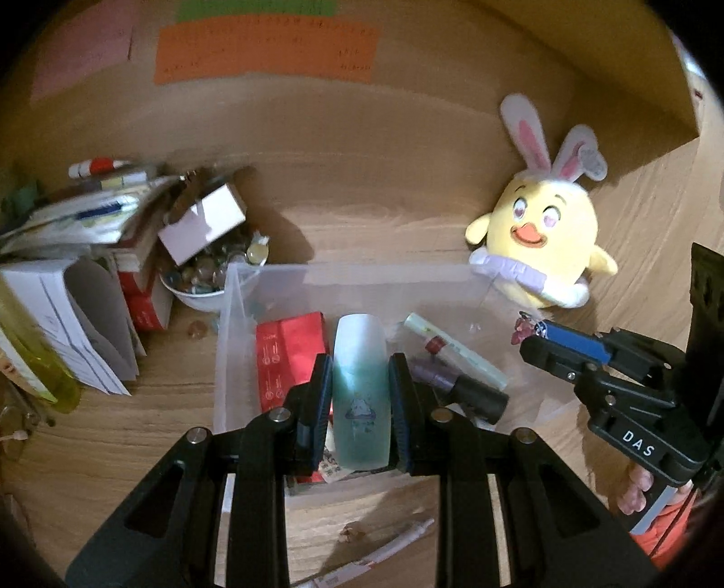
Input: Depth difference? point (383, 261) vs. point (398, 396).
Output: 28.9 centimeters
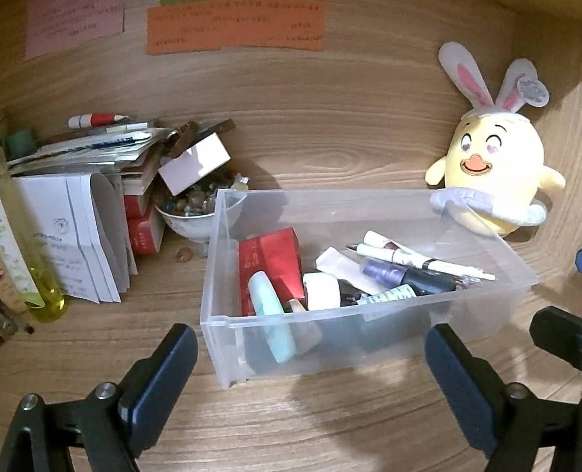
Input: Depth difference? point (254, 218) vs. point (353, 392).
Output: 10.5 centimeters
